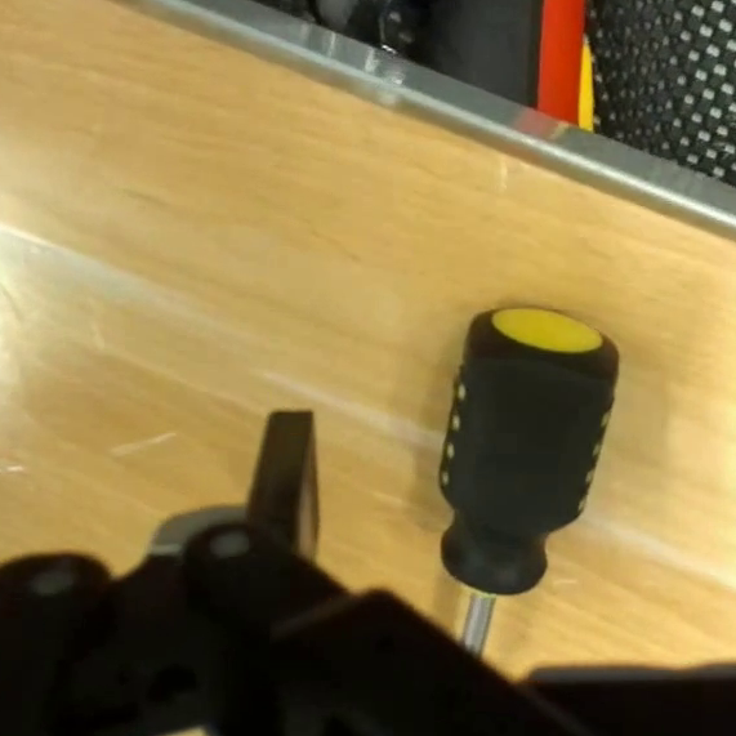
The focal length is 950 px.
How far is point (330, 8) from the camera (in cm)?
28.9
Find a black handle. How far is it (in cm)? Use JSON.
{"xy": [530, 435], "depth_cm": 19.0}
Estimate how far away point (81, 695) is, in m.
0.095
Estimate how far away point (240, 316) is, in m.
0.223
